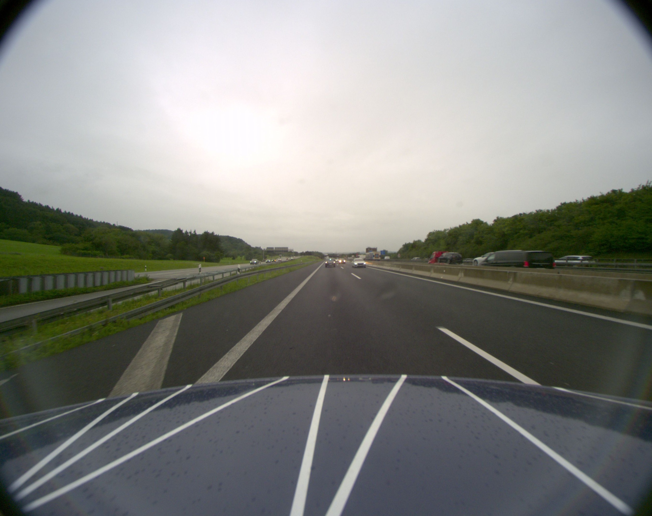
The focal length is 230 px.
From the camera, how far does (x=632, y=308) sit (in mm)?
5403

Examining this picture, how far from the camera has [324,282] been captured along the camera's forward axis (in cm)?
1590

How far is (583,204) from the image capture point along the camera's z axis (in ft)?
157

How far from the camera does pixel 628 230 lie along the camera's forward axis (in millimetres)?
32984

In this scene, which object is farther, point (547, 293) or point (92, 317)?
point (547, 293)

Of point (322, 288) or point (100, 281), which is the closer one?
point (322, 288)

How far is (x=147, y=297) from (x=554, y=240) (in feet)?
211

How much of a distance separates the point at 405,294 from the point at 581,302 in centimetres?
516

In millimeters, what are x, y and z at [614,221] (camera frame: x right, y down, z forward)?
(44291, -5976, 35301)

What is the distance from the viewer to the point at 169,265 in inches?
1877

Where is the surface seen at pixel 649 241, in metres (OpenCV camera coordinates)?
(42.15, -2.46, 29.97)

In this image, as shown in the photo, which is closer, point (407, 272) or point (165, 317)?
point (165, 317)

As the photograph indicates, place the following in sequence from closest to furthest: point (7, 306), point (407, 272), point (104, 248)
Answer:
point (7, 306) → point (407, 272) → point (104, 248)

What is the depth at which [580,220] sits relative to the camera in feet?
142

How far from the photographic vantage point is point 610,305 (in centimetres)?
587

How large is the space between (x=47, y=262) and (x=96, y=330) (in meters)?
36.1

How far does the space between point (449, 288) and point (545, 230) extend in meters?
58.1

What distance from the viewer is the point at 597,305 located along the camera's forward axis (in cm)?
612

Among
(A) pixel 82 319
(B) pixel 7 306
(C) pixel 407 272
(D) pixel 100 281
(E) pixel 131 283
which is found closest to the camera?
(A) pixel 82 319

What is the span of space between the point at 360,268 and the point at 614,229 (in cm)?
3949

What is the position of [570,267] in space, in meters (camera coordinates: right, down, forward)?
(12.17, 0.34, 11.46)

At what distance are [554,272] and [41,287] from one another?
2273cm

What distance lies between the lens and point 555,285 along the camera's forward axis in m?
7.35
